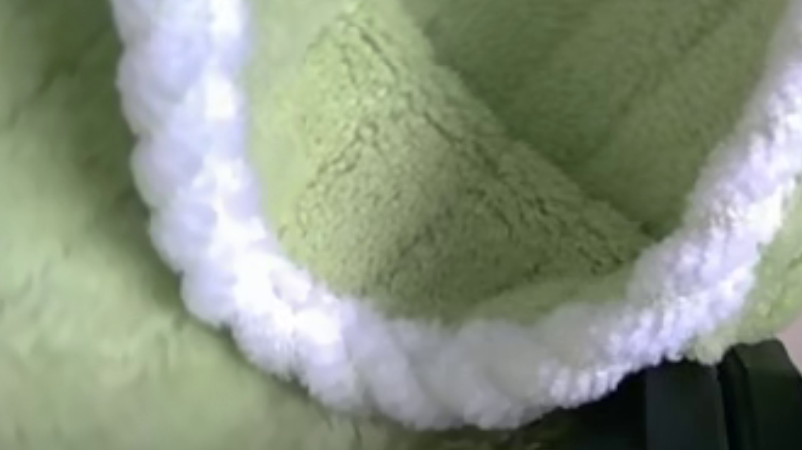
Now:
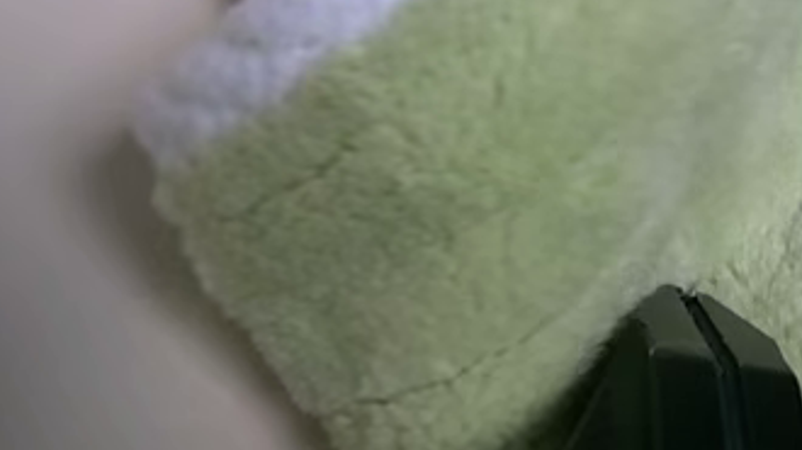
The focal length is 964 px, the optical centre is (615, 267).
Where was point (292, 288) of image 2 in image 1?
out of view
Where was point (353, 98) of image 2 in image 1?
out of view
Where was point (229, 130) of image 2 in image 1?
out of view
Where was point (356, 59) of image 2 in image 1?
out of view
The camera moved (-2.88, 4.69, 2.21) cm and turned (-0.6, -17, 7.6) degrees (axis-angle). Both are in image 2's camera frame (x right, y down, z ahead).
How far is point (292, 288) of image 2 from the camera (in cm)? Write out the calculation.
In image 1: out of view, so can't triangulate
Estimated depth ≈ 10.2 cm
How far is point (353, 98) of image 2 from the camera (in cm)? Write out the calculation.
In image 1: out of view, so can't triangulate
Estimated depth ≈ 9.9 cm
